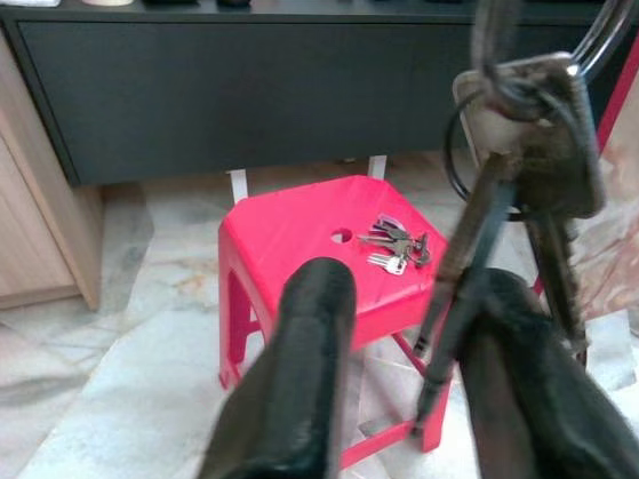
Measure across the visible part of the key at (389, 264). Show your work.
Real size ≈ 4.5 cm
Opposite edges: (368, 261), (404, 266)
Apparent size = √((404 - 368)² + (266 - 261)²) = 36 px
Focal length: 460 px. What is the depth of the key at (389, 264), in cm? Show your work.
Depth = focal length × real size / apparent size = 460 × 4.5 / 36 = 57.5 cm
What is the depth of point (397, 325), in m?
0.558
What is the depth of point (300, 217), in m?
0.632
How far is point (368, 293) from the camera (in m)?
0.538
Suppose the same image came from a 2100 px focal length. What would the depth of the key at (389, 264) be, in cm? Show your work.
Depth = focal length × real size / apparent size = 2100 × 4.5 / 36 = 262.5 cm
